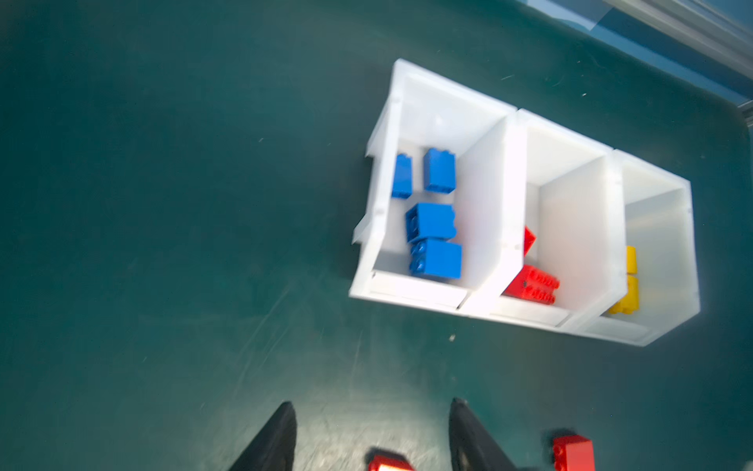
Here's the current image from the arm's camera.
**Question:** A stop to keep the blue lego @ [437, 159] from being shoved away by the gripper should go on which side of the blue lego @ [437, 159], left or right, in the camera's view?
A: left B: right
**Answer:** B

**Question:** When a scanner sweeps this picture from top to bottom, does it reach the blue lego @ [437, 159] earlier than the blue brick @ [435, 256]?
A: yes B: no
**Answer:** A

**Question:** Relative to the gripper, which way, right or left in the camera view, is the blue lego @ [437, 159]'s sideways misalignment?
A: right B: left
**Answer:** A

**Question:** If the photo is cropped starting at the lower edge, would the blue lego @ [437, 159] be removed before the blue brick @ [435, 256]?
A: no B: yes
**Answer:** A

